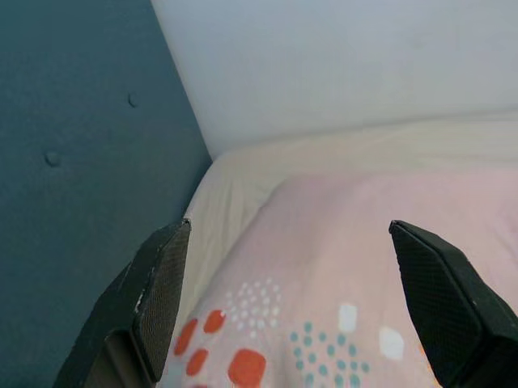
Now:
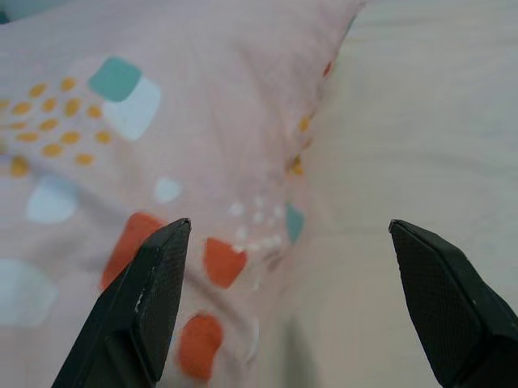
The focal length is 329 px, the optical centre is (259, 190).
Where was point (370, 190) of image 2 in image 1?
out of view
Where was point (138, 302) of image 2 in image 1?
on the gripper
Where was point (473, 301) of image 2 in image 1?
on the gripper
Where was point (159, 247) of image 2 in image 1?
on the gripper
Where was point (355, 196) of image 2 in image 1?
out of view
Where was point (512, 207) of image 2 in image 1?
out of view
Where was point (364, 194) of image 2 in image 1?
out of view
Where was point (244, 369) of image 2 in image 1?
out of view
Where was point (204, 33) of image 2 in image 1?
hidden
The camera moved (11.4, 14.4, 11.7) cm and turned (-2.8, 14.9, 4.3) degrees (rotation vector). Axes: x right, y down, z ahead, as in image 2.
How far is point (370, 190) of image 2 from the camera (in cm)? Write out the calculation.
Match in image 1: out of view, so can't triangulate
Estimated depth ≈ 30.3 cm
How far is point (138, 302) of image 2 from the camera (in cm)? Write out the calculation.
Match in image 1: it moves with the camera, so can't triangulate
Estimated depth ≈ 7.0 cm
